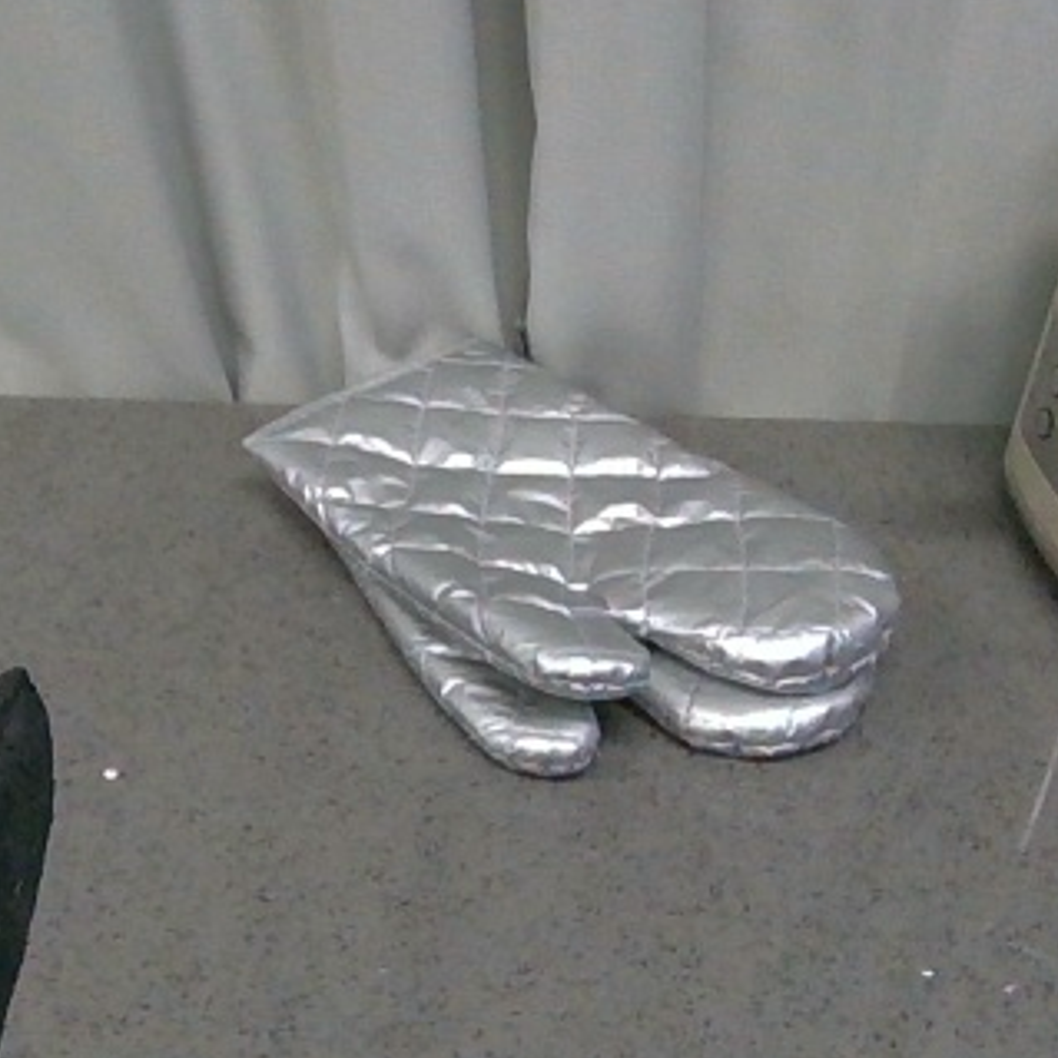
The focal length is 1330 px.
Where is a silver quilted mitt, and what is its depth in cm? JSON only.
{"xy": [542, 552], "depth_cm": 54.3}
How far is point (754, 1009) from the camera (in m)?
0.40
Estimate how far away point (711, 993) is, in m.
0.40
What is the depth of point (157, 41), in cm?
60.0
